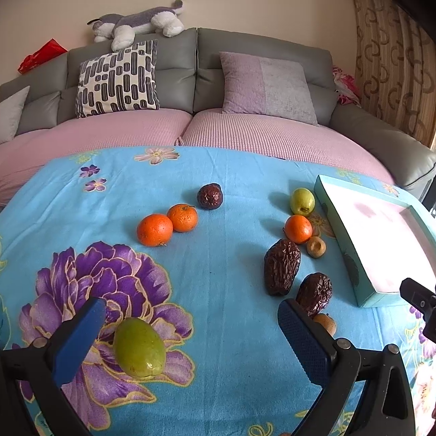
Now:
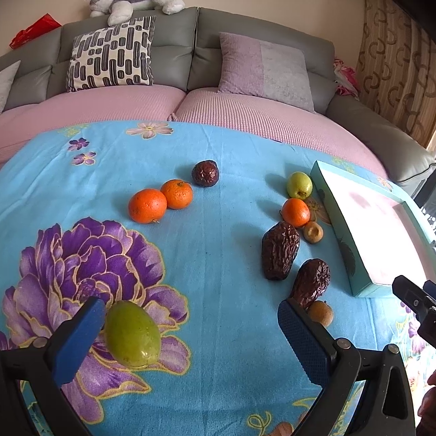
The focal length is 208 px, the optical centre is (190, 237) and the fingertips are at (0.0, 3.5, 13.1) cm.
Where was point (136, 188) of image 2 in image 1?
[144, 213]
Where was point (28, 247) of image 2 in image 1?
[44, 268]
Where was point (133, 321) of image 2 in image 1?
[140, 335]
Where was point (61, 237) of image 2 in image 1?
[75, 260]
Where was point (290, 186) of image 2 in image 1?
[292, 203]
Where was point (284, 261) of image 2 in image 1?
[285, 277]
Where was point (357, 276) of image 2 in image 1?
[361, 287]
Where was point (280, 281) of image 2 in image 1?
[283, 296]
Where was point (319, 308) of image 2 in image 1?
[321, 321]
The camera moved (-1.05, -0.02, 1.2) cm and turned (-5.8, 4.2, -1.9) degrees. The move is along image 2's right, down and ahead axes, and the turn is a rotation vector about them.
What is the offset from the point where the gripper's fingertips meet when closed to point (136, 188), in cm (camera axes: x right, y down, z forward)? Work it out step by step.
Same point in image 1: (144, 213)
Lens distortion: small
With the camera's turn undone = (144, 213) rotated by (5.8, -4.2, 1.9) degrees = (128, 189)
Parallax in x = 128 - 136 = -8 px, too small to triangulate
Depth ≈ 24.3 cm
Right of the camera ≈ -6.6 cm
Down from the camera ≈ -6.0 cm
Offset = (right, down, depth) - fingertips = (-6.6, -6.0, 24.3) - (0.0, 3.5, 13.1) = (-6.6, -9.5, 11.2) cm
Would the fingertips close on that exact spot? no
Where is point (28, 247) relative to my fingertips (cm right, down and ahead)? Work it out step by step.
Same point in image 1: (44, 268)
Lens distortion: too large to triangulate
Depth ≈ 17.0 cm
Right of the camera ≈ -17.0 cm
Down from the camera ≈ 1.0 cm
Offset = (right, down, depth) - fingertips = (-17.0, 1.0, 17.0) - (0.0, 3.5, 13.1) = (-17.0, -2.5, 3.9) cm
Would the fingertips close on that exact spot? no
